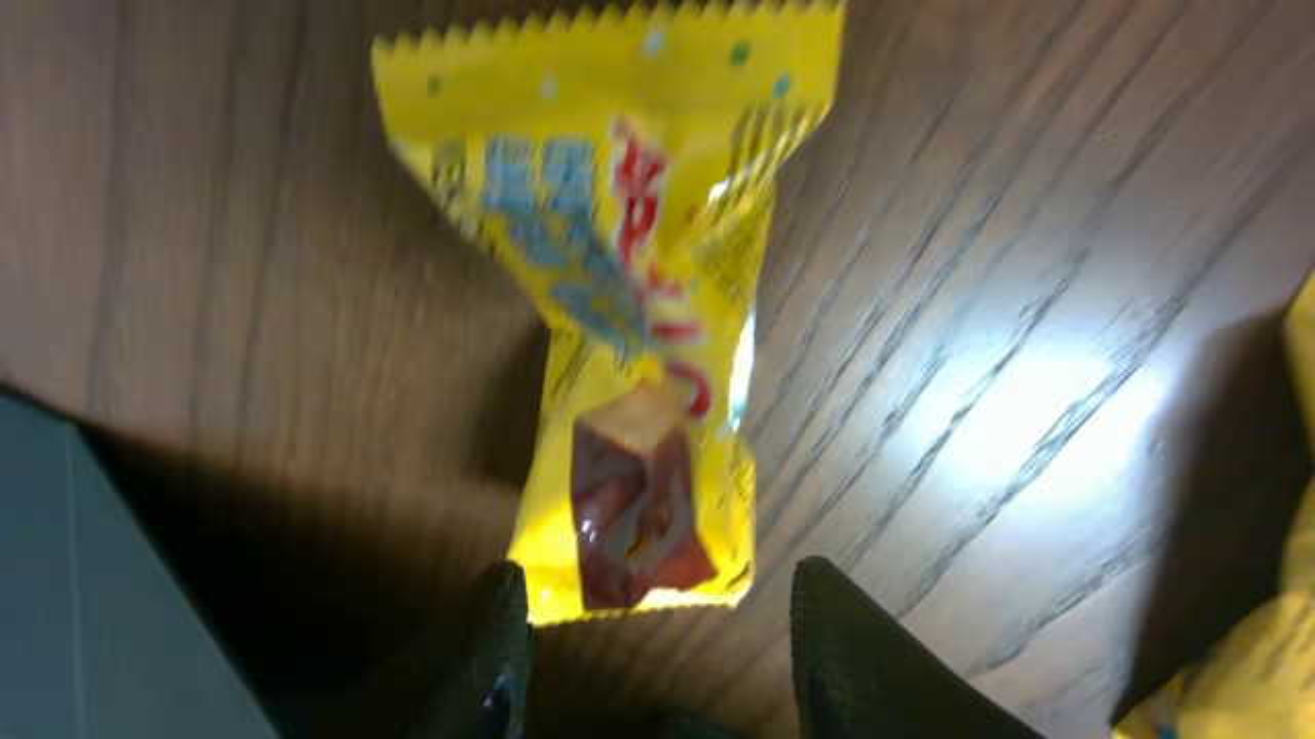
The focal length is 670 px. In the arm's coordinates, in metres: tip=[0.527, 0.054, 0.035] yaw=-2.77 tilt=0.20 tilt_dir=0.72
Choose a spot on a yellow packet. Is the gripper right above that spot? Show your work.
Yellow packet: at (596, 132)
Going straight down, the gripper lands at: (666, 547)
Gap right in the image ≈ -0.009 m
Gap up in the image ≈ 0.063 m
Image right, in the arm's axes = (cos(yaw), sin(yaw)) = (cos(-2.77), sin(-2.77)) = (-0.932, -0.363)
Image up, in the arm's axes = (-sin(yaw), cos(yaw)) = (0.363, -0.932)
Move = gap right * image right + gap up * image up = -0.009 * (-0.932, -0.363) + 0.063 * (0.363, -0.932) = (0.031, -0.055) m
Target = tip + move = (0.527, 0.054) + (0.031, -0.055) = (0.558, -0.001) m
Length of the move = sqrt(0.031^2 + (-0.055)^2) = 0.063 m
Lined up (within 0.02 m)? 0.063 >= 0.02, so no
